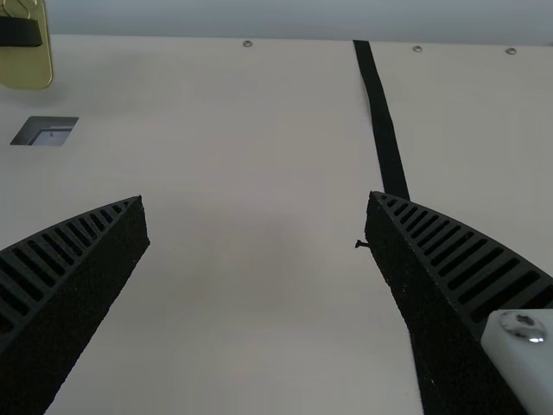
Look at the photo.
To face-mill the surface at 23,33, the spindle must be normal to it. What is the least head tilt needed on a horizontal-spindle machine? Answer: 34 degrees.
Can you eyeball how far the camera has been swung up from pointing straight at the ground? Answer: 36 degrees.
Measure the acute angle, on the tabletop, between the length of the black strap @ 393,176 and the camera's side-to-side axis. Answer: 89 degrees.
